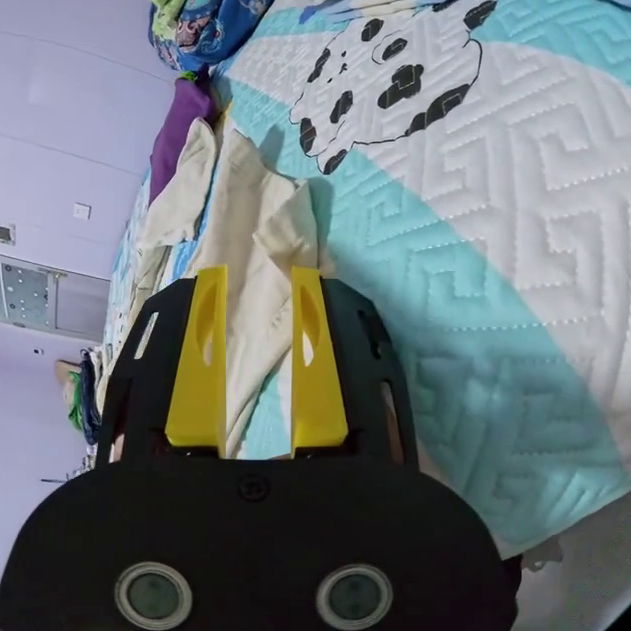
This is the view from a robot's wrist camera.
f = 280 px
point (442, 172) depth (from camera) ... 97 millimetres
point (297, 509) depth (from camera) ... 48 millimetres
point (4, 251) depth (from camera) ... 981 millimetres
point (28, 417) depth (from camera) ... 1650 millimetres
